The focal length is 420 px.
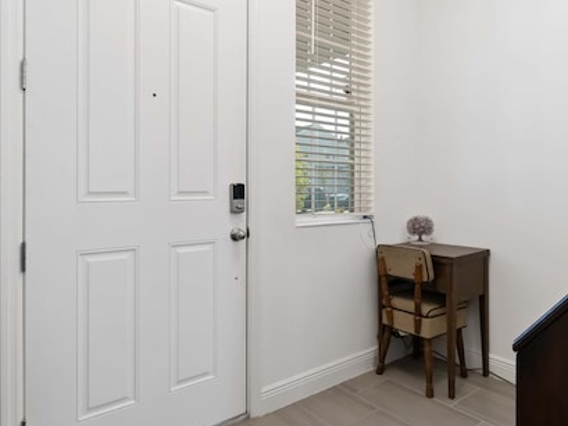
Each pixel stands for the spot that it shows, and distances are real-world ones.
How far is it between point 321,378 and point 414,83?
204cm

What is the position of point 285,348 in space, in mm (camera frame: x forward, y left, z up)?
(2265, -14, -731)

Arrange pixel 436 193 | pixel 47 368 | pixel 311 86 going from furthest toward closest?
1. pixel 436 193
2. pixel 311 86
3. pixel 47 368

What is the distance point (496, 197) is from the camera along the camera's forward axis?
2482 millimetres

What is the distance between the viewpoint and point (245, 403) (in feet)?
7.00

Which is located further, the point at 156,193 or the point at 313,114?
the point at 313,114

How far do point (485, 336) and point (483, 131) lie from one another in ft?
4.17

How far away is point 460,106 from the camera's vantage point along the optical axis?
2.63m

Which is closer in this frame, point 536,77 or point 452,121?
point 536,77

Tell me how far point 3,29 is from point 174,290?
116 cm

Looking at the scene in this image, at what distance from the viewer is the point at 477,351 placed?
2.59m

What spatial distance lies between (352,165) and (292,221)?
24.1 inches

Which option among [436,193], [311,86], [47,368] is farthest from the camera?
[436,193]

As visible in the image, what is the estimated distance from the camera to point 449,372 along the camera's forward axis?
2.26 m

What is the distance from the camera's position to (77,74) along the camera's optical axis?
164cm

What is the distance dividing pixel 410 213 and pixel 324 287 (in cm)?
87

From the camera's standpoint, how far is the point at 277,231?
221cm

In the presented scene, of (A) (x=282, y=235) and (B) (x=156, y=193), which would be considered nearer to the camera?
(B) (x=156, y=193)

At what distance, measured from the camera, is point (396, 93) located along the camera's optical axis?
9.02 feet

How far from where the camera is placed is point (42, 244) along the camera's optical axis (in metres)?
1.60

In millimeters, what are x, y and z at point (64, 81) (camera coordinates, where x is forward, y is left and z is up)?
(1620, 819, 497)

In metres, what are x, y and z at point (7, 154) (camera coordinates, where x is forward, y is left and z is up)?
(1.52, 0.95, 0.20)

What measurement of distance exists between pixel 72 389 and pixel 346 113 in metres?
1.97
